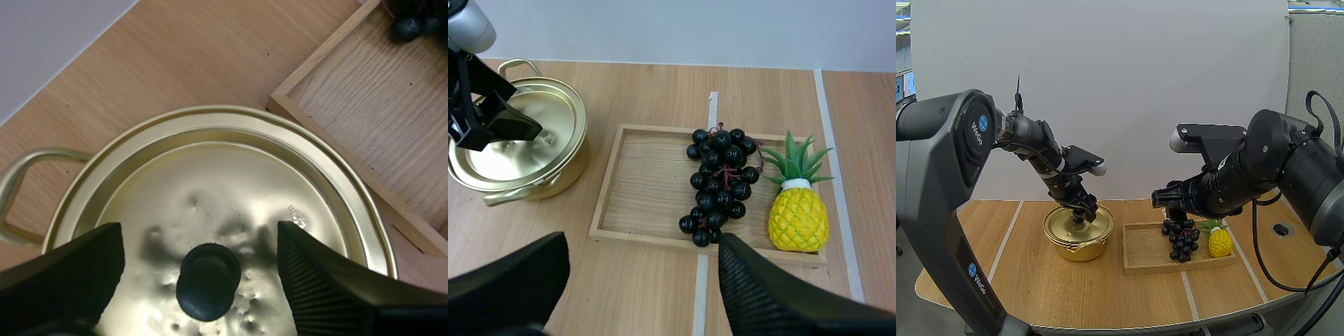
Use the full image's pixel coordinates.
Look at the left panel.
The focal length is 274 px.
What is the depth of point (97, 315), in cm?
9.7
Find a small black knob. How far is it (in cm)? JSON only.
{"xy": [208, 281], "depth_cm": 10.3}
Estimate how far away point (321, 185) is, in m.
0.138
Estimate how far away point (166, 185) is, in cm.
13.8
